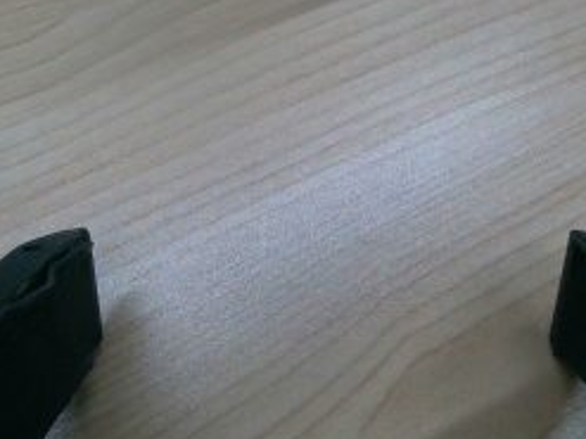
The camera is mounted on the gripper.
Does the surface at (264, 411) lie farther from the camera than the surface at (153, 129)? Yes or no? no
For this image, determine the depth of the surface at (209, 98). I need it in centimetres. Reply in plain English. Somewhere near 12.7 centimeters.
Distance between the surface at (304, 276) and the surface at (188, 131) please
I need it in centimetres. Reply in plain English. approx 4.5 centimeters
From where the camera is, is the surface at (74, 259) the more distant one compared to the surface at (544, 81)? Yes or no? no
